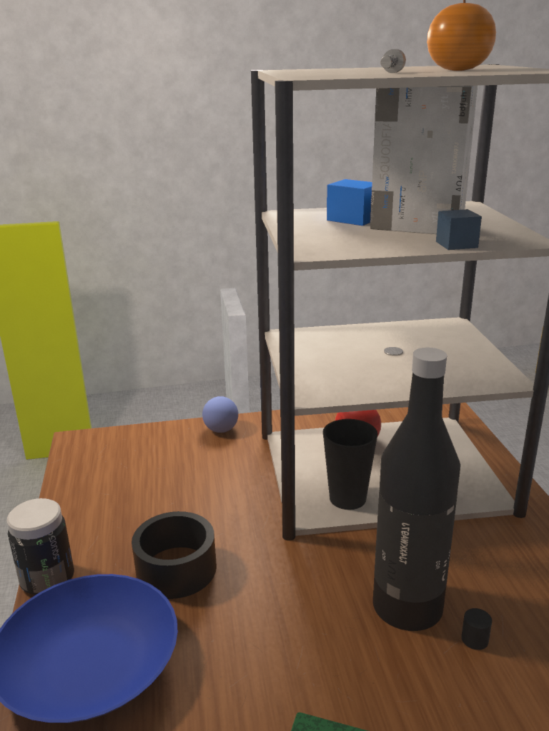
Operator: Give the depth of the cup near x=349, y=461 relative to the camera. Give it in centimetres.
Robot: 84.0cm.
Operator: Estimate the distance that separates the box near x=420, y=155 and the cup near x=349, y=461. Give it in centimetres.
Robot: 36.8cm.
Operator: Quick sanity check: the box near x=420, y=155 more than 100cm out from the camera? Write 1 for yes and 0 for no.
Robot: 0
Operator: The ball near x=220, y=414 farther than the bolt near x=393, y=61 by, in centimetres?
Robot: 35.2cm.
